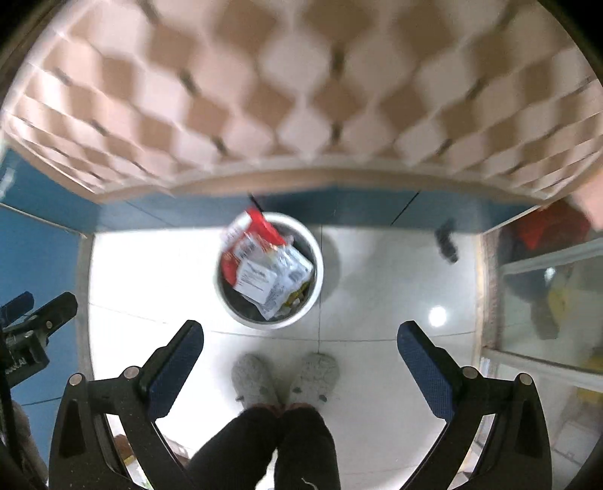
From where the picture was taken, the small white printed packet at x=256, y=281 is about 18.4 inches away.
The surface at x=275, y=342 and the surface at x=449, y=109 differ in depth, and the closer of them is the surface at x=449, y=109.
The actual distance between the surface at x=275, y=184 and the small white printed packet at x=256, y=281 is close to 9.4 inches.
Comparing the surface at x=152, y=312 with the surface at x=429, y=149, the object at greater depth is the surface at x=152, y=312.
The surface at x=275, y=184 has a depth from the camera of 11.2 inches.
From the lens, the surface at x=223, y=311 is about 28.5 inches away.
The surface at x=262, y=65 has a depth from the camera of 4.8 inches.
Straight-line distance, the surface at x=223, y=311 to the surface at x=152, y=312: 13.0 inches.
